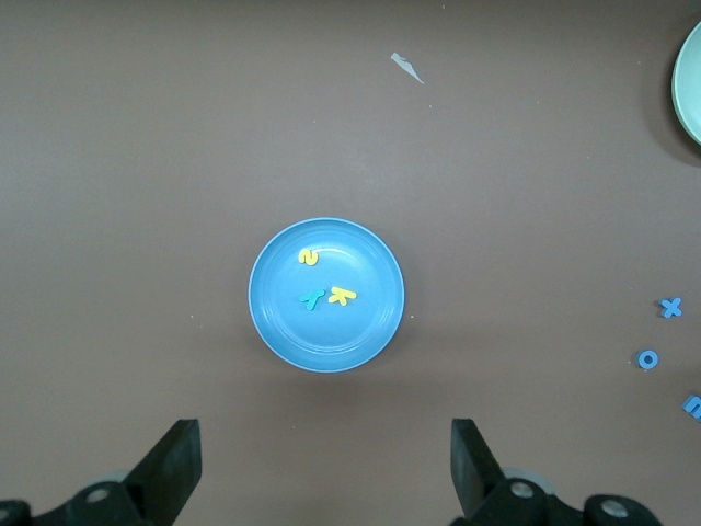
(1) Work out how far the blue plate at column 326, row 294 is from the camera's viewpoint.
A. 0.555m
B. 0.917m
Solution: A. 0.555m
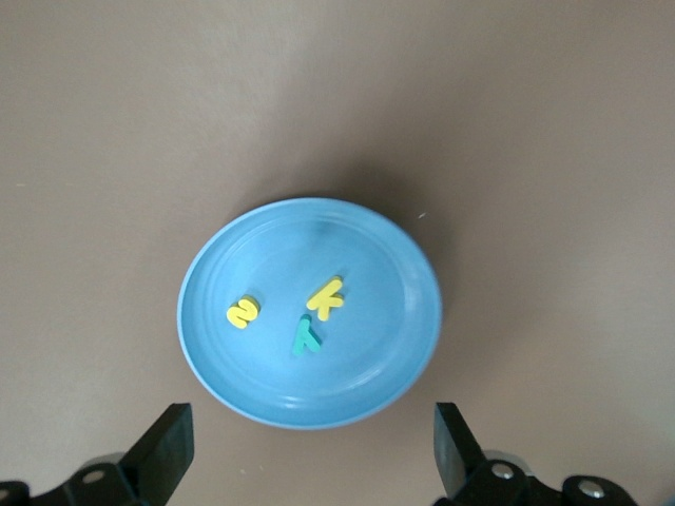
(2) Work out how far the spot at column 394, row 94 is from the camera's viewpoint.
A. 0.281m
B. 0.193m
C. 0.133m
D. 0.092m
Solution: A. 0.281m
